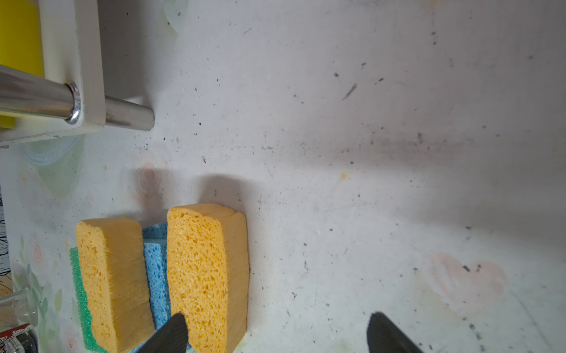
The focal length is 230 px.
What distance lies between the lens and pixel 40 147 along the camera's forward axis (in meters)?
0.371

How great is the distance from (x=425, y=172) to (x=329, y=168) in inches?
2.20

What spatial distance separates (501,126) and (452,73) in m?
0.035

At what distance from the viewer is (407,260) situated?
0.445ft

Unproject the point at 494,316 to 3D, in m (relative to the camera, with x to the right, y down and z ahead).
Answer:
(0.114, 0.071, 0.118)

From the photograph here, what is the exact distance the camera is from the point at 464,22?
12.5 cm

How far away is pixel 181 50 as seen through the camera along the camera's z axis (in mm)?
217

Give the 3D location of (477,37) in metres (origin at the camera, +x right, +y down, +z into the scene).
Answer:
(0.098, -0.065, 0.123)

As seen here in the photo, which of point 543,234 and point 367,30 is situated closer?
point 543,234

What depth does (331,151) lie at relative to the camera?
15.6 cm

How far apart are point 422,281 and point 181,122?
23.0 cm

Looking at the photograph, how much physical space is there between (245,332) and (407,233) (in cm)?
15.4

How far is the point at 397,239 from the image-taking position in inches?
5.44

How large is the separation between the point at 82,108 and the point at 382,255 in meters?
0.243

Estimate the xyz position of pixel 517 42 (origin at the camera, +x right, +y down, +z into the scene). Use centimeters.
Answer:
(11.2, -6.0, 11.6)

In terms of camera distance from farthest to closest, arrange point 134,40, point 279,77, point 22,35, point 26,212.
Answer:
point 26,212 > point 134,40 > point 22,35 > point 279,77

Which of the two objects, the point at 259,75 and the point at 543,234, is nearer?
the point at 543,234

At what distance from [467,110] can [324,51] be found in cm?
9.0

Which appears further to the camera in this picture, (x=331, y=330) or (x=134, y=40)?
(x=134, y=40)

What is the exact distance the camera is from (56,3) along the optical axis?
0.184m

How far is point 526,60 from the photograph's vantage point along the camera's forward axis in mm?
115

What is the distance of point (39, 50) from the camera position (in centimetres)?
20.2

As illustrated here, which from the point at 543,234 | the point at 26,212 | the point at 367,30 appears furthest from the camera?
the point at 26,212
